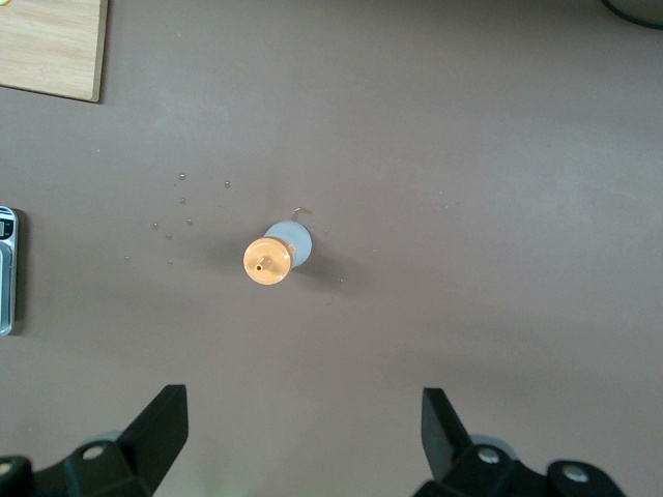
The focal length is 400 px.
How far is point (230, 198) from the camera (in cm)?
59.9
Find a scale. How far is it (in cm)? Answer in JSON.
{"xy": [7, 216], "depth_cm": 59.5}
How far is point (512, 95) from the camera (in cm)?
56.5
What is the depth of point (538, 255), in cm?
59.6
